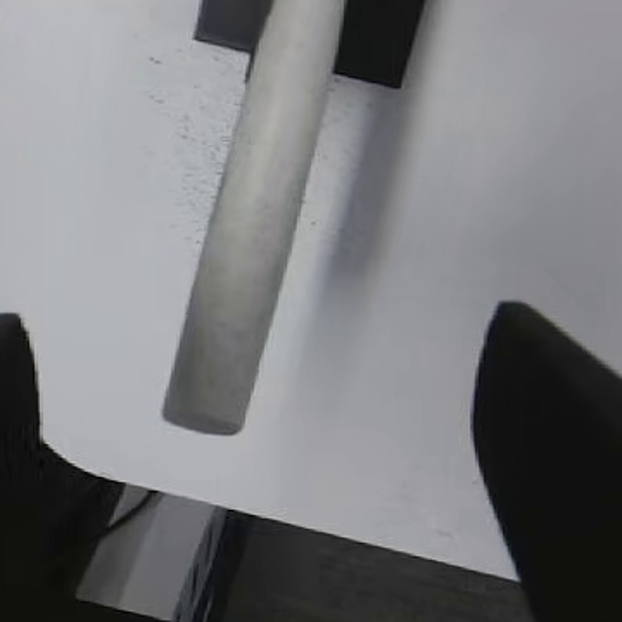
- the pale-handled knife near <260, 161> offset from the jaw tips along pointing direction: 0.062 metres.
